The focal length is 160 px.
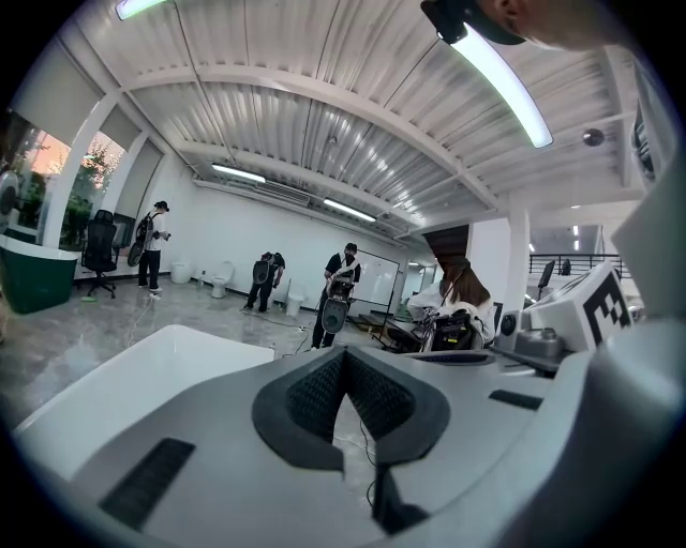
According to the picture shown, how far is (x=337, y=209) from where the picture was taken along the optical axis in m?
4.126

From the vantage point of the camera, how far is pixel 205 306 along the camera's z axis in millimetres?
2382

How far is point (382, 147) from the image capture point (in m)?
1.784

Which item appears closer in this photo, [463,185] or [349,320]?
[463,185]

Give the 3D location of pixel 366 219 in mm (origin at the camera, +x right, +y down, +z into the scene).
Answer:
(602, -1323, 4267)

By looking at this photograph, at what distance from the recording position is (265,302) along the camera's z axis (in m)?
3.066

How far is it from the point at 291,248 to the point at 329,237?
1.059 m

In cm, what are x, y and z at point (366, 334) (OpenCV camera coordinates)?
(50.4, 149.8, 350.4)

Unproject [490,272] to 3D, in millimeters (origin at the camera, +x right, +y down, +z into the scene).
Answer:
(2386, 62, 2115)

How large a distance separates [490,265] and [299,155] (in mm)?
3614

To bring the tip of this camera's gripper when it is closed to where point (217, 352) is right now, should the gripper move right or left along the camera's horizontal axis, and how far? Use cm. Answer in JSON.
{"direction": "left", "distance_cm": 80.2}

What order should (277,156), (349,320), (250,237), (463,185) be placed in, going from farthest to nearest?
(349,320) > (250,237) > (277,156) > (463,185)

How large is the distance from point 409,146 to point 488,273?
2275 mm

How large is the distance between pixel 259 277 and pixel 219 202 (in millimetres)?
2494

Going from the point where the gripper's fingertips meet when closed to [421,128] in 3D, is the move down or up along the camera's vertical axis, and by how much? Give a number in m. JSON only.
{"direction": "up", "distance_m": 1.556}

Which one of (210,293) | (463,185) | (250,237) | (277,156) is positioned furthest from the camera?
(250,237)

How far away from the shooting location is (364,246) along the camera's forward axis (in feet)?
15.018

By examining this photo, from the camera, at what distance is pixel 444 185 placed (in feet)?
6.853

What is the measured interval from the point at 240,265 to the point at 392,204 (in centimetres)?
383.0

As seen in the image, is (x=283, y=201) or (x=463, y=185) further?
(x=283, y=201)

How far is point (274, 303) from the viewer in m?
3.900

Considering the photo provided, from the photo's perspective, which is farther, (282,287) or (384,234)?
(384,234)

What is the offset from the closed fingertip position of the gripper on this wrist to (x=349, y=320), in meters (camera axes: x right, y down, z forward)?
(0.159, 1.362, 4.168)

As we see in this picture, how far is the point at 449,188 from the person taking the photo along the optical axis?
2106 millimetres

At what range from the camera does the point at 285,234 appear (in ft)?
12.974

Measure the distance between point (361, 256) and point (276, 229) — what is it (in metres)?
2.373

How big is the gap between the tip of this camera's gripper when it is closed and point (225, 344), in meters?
1.150
